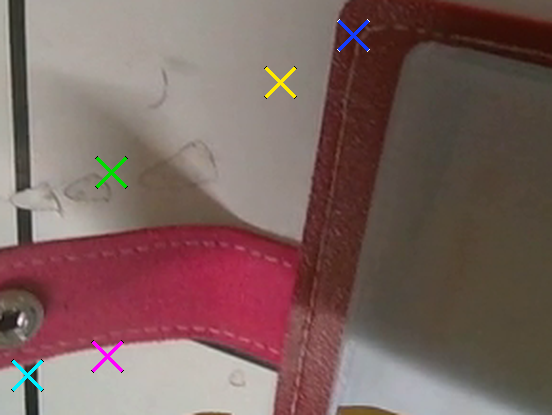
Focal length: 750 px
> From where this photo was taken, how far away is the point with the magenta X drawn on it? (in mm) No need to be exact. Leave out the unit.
145
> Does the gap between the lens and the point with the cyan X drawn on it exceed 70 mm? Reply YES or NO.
YES.
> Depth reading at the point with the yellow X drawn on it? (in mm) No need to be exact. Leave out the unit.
109
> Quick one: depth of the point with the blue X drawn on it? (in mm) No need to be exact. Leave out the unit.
101
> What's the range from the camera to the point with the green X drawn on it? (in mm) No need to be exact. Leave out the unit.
130
